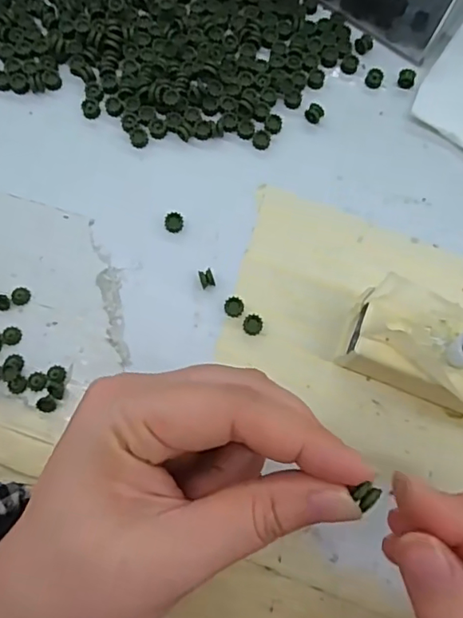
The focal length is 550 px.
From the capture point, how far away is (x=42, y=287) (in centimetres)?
25.4

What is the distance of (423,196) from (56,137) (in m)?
0.18

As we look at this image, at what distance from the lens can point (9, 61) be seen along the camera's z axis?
0.28 meters

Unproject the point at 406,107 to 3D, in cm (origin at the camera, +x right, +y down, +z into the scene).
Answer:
(8.9, -10.2, 28.0)

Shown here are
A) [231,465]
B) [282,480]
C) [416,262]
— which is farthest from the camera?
[416,262]

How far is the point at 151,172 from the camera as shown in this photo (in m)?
0.27

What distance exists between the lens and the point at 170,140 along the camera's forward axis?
0.27 metres

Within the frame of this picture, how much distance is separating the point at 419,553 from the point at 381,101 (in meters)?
0.22

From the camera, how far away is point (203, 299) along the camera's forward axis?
253mm

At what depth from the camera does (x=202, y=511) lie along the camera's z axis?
0.546ft

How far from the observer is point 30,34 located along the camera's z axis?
0.28m

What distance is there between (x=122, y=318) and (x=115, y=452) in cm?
10.0

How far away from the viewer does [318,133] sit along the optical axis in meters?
0.27

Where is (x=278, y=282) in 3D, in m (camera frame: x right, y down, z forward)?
(0.022, -0.012, 0.256)

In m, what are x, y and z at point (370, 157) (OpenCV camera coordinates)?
(0.069, -0.075, 0.273)

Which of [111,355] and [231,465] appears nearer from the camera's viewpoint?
[231,465]

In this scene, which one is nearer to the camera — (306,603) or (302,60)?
(306,603)

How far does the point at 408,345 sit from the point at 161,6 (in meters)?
0.21

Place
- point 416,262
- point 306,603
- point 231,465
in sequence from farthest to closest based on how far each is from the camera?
point 416,262 → point 306,603 → point 231,465

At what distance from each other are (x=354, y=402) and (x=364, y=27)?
19.3 cm

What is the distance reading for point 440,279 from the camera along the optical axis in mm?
259

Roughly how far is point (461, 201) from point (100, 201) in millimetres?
175
